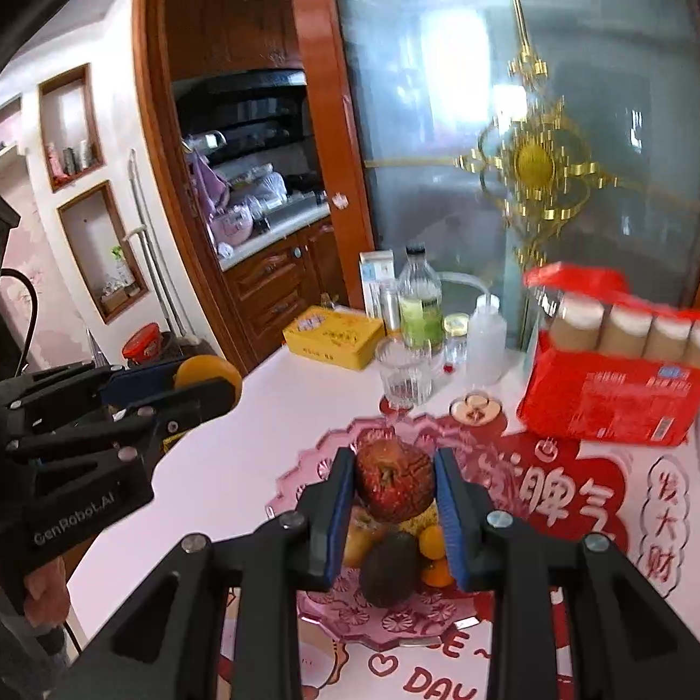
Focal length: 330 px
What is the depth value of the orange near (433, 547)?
0.275 m
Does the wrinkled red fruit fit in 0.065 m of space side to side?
yes
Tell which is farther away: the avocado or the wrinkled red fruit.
the avocado
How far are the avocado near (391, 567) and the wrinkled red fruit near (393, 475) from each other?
0.216 m
